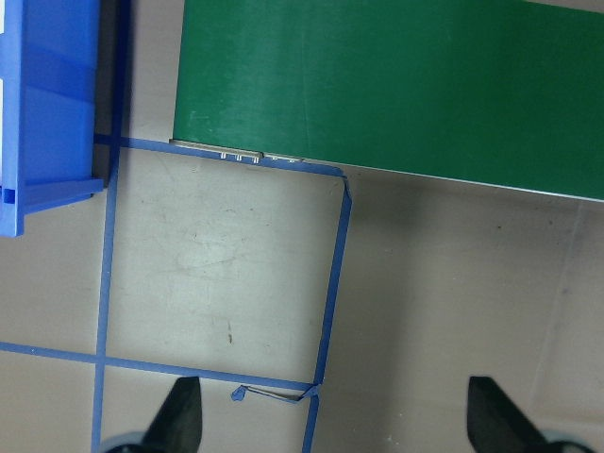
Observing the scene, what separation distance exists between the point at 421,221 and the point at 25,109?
36.1cm

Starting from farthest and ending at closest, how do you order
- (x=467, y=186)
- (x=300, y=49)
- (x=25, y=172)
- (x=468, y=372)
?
1. (x=468, y=372)
2. (x=467, y=186)
3. (x=300, y=49)
4. (x=25, y=172)

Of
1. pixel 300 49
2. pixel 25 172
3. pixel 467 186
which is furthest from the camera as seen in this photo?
pixel 467 186

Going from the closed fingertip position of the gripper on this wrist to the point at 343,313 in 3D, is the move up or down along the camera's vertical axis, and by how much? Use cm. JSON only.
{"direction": "down", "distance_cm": 3.5}

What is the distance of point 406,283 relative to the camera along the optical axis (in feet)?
1.531

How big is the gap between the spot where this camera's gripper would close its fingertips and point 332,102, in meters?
0.261

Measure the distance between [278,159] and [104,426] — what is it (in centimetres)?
36.0

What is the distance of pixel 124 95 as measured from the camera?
43.3cm

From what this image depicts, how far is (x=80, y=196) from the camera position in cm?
41.9

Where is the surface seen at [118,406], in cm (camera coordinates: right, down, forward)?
(-20.9, 20.0, 49.2)

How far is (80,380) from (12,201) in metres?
0.263

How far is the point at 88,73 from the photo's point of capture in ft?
1.336

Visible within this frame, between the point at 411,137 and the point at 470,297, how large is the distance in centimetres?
20.2

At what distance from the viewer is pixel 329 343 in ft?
1.570

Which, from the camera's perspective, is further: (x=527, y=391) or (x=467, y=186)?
(x=527, y=391)

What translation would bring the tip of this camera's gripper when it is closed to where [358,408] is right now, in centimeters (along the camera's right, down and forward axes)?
(4.8, 14.5, 33.2)

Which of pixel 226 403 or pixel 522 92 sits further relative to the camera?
pixel 226 403

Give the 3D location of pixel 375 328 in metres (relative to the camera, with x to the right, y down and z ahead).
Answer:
(0.077, 0.109, 0.476)

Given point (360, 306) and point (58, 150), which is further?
point (360, 306)

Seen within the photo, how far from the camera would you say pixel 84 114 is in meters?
0.408

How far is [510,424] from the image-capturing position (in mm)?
115

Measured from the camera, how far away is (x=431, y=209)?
1.486 ft

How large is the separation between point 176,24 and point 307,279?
0.285 metres

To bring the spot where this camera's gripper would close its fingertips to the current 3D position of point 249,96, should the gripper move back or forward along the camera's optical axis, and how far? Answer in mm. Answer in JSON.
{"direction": "forward", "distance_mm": 203}

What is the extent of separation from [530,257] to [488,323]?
84mm

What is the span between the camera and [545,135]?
0.370 meters

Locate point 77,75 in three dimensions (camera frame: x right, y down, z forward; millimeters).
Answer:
(-201, -136, 388)
